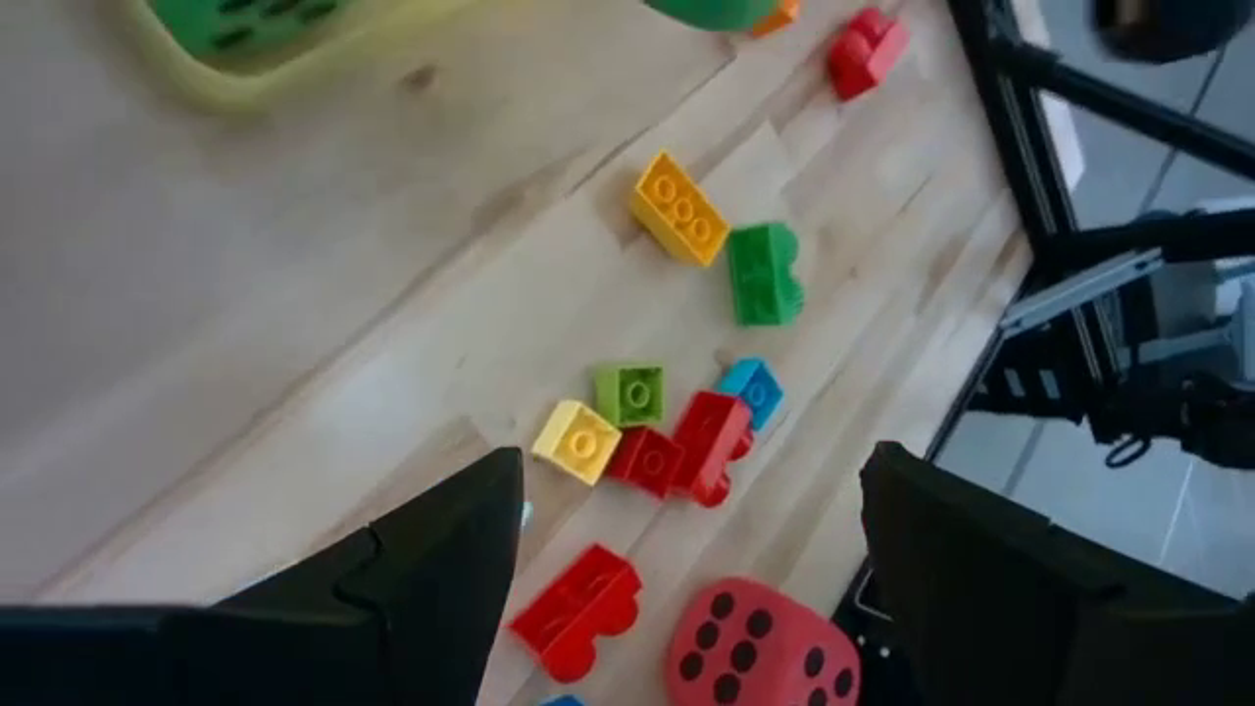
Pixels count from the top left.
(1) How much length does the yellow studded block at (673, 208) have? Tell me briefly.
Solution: 6.2 cm end to end.
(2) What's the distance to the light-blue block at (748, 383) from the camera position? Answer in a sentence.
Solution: That's 39.4 cm.
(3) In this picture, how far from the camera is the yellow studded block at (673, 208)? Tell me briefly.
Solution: 34.9 cm, roughly.
